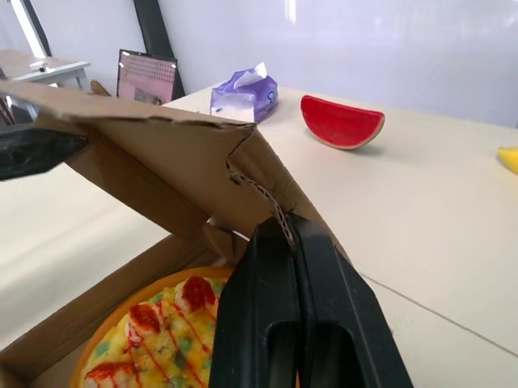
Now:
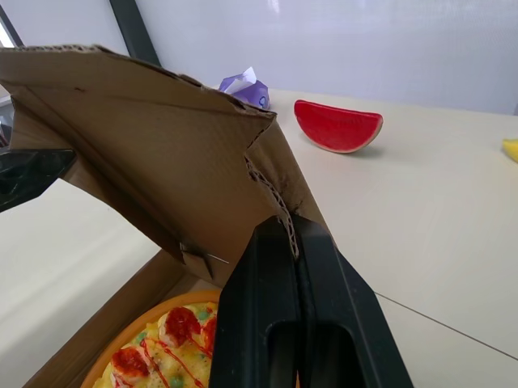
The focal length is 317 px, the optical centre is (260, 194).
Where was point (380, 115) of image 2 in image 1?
[382, 114]
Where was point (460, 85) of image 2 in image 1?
[465, 97]
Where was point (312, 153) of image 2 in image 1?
[314, 147]
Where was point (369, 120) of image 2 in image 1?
[371, 118]
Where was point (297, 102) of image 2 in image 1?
[304, 97]
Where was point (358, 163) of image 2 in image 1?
[358, 160]
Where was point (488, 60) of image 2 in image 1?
[494, 74]
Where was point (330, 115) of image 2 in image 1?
[335, 112]
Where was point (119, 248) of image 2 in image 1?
[120, 220]
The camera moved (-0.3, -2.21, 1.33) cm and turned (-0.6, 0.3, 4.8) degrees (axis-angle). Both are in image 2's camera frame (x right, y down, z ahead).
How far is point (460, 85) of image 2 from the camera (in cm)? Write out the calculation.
Match in image 1: (465, 97)
Lens distortion: small
With the camera's turn undone = (465, 97) rotated by (0.6, -0.3, -4.8) degrees = (454, 77)
Disparity in y = 77 - 85 = -8 px, too small to triangulate
Depth by eye: about 66.5 cm
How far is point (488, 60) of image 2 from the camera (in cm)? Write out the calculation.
Match in image 1: (494, 74)
Lens distortion: small
With the camera's turn undone = (494, 74) rotated by (0.6, -0.3, -4.8) degrees = (481, 52)
Disparity in y = 52 - 60 = -8 px, too small to triangulate
Depth by eye: about 61.1 cm
